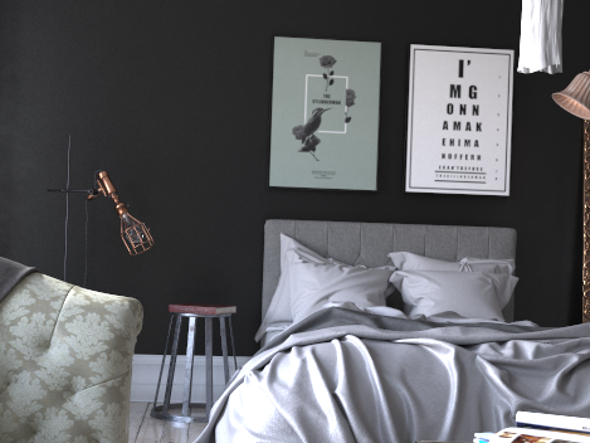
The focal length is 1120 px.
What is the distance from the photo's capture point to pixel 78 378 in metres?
3.72

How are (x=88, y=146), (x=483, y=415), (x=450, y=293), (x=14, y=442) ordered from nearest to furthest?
(x=14, y=442), (x=483, y=415), (x=450, y=293), (x=88, y=146)

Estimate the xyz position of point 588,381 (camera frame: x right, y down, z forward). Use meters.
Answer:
(1.40, 0.76, 5.25)

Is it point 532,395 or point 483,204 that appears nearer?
point 532,395

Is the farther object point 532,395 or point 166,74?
point 166,74

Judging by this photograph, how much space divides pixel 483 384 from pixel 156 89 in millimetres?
3617

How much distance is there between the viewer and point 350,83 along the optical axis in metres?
7.90

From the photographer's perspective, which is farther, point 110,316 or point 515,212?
point 515,212

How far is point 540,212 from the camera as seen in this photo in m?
8.05

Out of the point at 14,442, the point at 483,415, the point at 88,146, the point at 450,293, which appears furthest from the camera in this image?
the point at 88,146

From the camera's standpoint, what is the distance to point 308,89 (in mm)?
7879

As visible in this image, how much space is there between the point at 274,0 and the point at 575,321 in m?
3.17

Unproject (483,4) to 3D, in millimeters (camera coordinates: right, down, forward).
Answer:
(1365, -1568, 8032)

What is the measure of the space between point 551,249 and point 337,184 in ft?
5.39

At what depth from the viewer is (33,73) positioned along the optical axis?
7.79 m

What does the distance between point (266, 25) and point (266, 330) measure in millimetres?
2202

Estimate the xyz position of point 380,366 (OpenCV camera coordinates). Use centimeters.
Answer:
(41, 69, 525)

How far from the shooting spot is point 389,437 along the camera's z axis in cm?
496

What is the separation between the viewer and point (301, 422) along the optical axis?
4989 mm

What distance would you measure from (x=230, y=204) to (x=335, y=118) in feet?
3.12

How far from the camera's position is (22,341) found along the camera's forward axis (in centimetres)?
372

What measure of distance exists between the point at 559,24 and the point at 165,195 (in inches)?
161

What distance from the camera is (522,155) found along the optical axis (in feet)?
26.4
